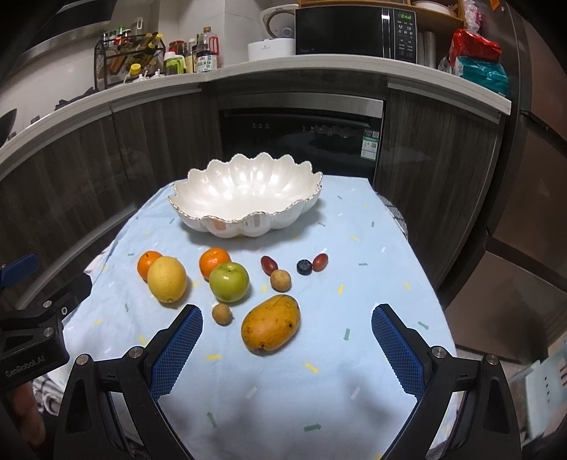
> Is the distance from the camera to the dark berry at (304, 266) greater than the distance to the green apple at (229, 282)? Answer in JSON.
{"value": true}
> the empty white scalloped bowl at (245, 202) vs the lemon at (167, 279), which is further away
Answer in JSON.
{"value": "empty white scalloped bowl"}
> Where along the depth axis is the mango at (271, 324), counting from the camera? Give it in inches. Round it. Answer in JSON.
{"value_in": 8}
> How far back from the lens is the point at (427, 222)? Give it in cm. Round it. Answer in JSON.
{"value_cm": 55}
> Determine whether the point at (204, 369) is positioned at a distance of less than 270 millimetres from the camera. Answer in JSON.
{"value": true}
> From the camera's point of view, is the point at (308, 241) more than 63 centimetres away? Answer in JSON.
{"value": false}
